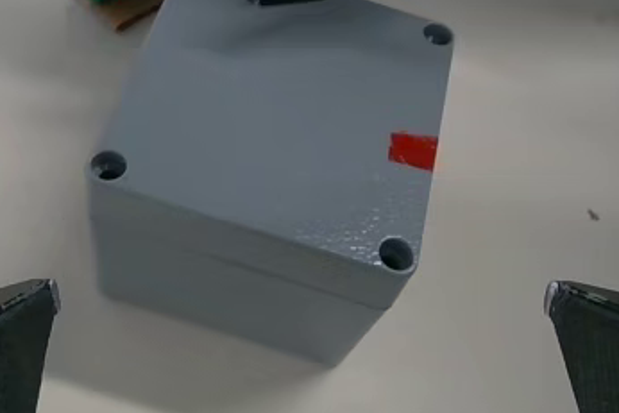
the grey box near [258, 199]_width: 2.7 inches
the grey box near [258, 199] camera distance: 5.8 inches
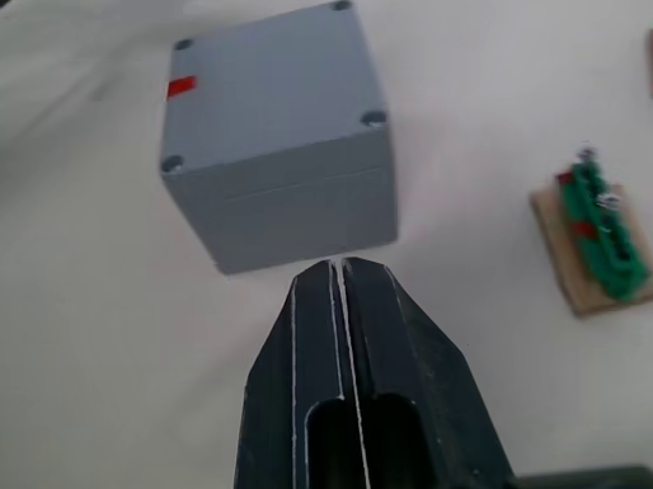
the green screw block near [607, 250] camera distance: 5.7 inches
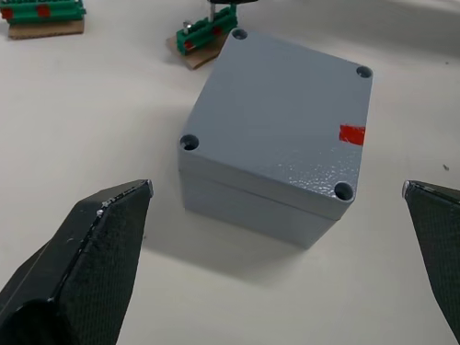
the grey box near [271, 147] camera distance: 5.7 inches
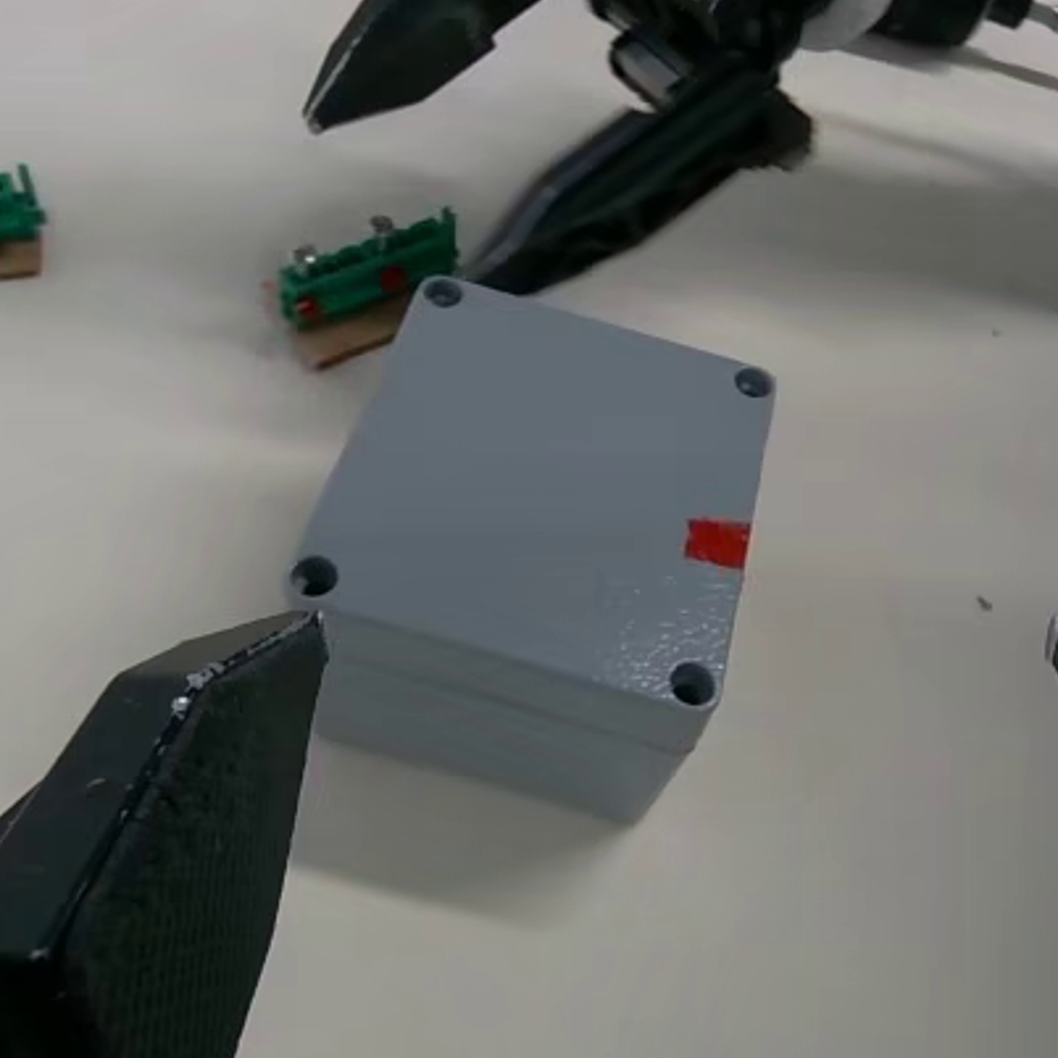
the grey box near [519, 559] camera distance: 6.8 inches
